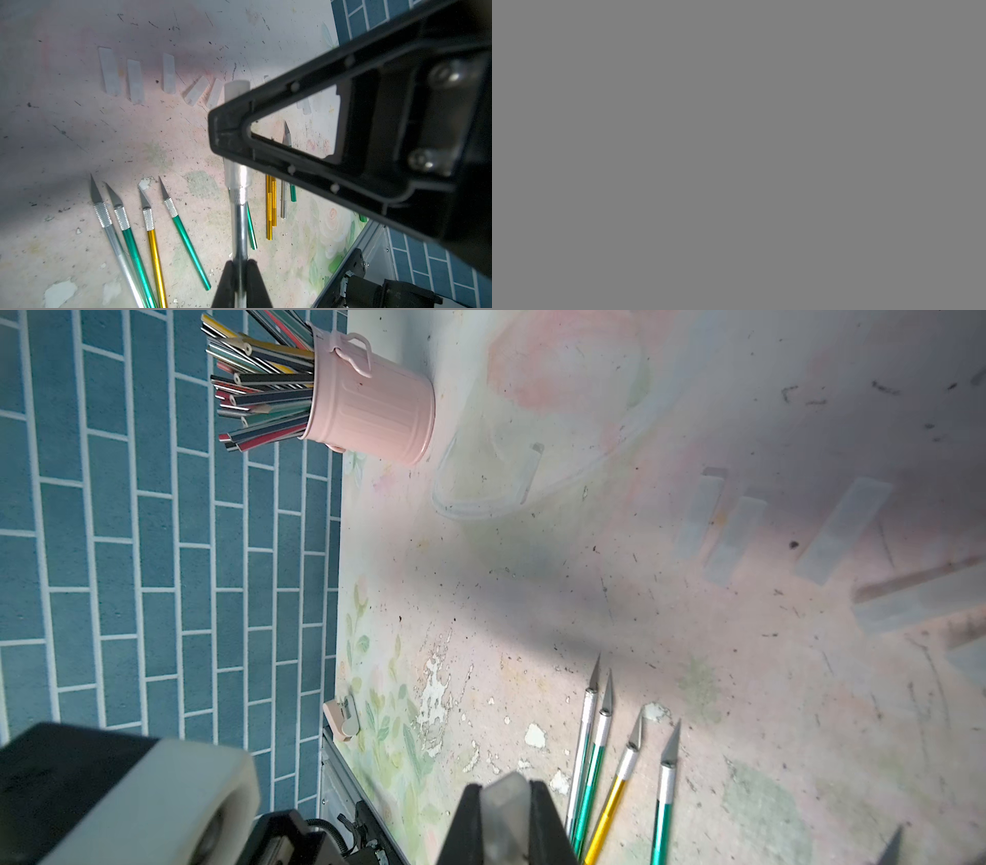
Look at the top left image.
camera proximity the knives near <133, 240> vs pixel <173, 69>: the knives near <133, 240>
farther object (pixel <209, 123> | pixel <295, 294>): pixel <295, 294>
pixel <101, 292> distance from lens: 0.150 meters
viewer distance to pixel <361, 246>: 0.460 meters
